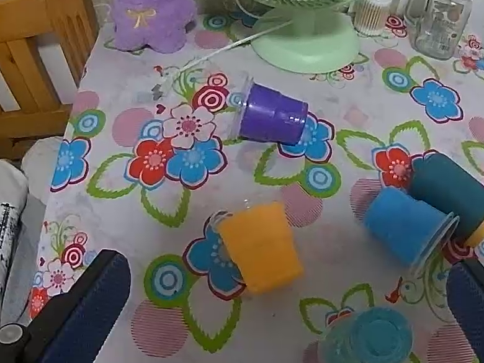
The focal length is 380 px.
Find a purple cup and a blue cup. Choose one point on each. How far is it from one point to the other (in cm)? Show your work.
Purple cup: pixel (273, 115), depth: about 42.8 cm
Blue cup: pixel (407, 224), depth: about 34.7 cm
Offset across the image: about 16.9 cm
Depth offset = 42.8 - 34.7 = 8.1 cm
Straight-line distance = sqrt(offset across the image^2 + depth offset^2) = sqrt(16.9^2 + 8.1^2) = 18.7 cm
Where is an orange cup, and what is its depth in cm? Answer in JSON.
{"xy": [261, 246], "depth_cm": 32.6}
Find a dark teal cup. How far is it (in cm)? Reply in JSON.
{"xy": [453, 196], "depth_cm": 38.1}
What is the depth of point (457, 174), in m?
0.394
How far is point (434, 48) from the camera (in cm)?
59.0
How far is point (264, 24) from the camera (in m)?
0.591
